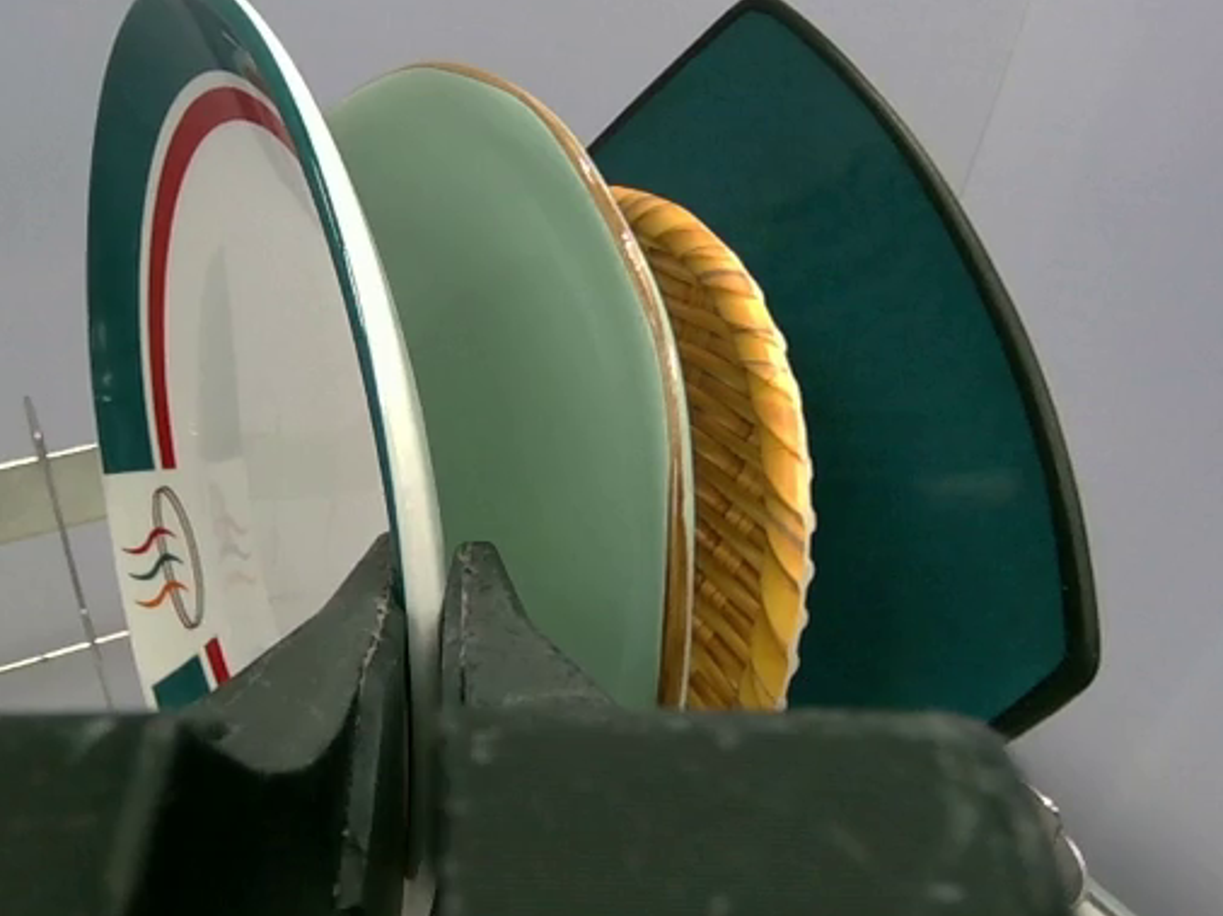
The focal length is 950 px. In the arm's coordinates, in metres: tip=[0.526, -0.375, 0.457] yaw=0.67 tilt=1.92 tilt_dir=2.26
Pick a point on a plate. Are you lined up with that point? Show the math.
Plate: at (549, 373)
Spot straight below the gripper: (440, 560)
Error right in the image ≈ 0.015 m
Error up in the image ≈ 0.011 m
Image right, in the arm's axes = (cos(yaw), sin(yaw)) = (cos(0.67), sin(0.67)) = (0.784, 0.621)
Image up, in the arm's axes = (-sin(yaw), cos(yaw)) = (-0.621, 0.784)
Move = error right × image right + error up × image up = 0.015 × (0.784, 0.621) + 0.011 × (-0.621, 0.784) = (0.005, 0.018) m
New position = tip + move = (0.526, -0.375) + (0.005, 0.018) = (0.531, -0.357) m
Length of the move = √(0.005² + 0.018²) = 0.019 m
Lined up (within 0.02 m)? 0.019 < 0.02, so yes
